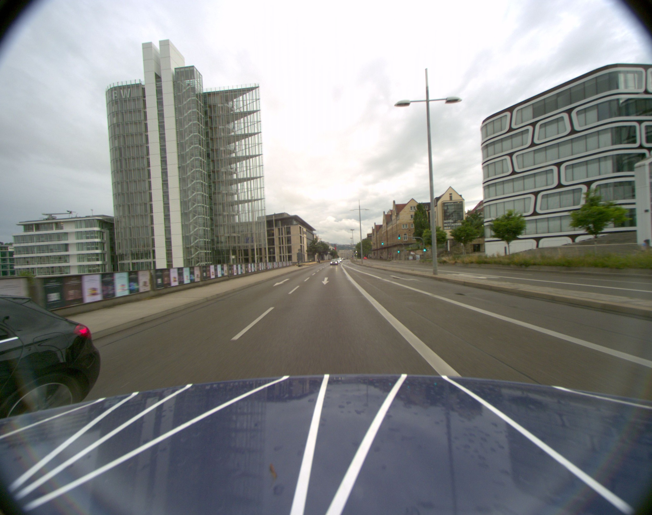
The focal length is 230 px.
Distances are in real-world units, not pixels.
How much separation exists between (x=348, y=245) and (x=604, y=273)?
57168mm

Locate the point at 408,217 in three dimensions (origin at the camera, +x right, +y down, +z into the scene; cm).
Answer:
(2733, -1420, 7675)

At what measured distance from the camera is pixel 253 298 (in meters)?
10.2

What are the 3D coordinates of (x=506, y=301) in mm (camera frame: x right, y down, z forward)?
(6151, 1435, 7872)

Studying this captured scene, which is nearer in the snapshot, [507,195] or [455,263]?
[455,263]

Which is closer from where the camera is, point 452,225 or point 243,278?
point 243,278

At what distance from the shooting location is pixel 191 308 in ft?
27.2

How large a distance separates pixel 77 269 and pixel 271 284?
3946 inches

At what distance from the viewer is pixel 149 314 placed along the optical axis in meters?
7.10

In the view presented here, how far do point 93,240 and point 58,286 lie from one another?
3808 inches

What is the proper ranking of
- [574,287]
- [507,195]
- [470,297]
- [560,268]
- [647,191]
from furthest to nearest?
[507,195]
[647,191]
[560,268]
[574,287]
[470,297]

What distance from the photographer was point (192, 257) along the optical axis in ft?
240

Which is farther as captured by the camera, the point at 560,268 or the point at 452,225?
the point at 452,225

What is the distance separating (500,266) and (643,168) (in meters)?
14.9

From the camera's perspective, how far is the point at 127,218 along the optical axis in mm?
72825

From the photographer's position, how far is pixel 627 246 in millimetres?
24957

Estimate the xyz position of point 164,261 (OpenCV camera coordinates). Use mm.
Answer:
(-51281, 532, 72347)

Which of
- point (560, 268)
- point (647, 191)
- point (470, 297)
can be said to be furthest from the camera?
point (647, 191)

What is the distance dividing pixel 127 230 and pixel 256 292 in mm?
86325

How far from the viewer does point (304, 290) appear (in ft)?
41.1

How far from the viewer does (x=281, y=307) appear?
26.4ft

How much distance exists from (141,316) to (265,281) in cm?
1060

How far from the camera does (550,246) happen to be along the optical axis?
34.3 m
